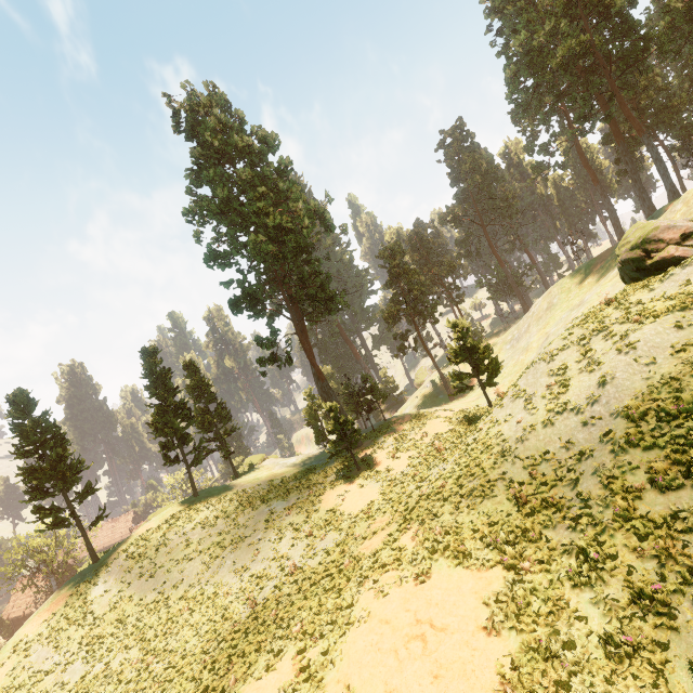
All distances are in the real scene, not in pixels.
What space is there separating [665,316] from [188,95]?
42.0 meters

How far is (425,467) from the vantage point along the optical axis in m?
22.5

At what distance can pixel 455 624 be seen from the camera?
33.6 feet

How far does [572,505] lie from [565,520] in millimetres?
522

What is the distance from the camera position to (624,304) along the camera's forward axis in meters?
16.1

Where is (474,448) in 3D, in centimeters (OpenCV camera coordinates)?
(659, 526, 1780)

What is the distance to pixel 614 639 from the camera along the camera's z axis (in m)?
7.35

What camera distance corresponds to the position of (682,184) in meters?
47.0

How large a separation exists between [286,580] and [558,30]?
57468 millimetres

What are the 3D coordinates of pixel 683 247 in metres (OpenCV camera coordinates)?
(15.47, -4.54, 15.89)

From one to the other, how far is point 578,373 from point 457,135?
198 ft

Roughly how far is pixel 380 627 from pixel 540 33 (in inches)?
2203

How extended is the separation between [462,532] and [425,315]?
3848 centimetres

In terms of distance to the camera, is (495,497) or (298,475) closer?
(495,497)

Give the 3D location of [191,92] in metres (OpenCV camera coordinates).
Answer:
(-16.91, -27.64, 37.72)

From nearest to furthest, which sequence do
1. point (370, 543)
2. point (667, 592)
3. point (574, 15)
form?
point (667, 592)
point (370, 543)
point (574, 15)

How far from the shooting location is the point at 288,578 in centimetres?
1977

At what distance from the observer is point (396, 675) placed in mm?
9664

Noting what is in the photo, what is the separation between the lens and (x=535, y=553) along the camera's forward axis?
1082 centimetres

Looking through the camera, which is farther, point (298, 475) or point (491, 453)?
point (298, 475)

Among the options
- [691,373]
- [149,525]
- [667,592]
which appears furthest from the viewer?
[149,525]

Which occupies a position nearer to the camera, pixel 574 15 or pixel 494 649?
pixel 494 649

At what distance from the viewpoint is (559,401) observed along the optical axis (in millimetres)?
15023
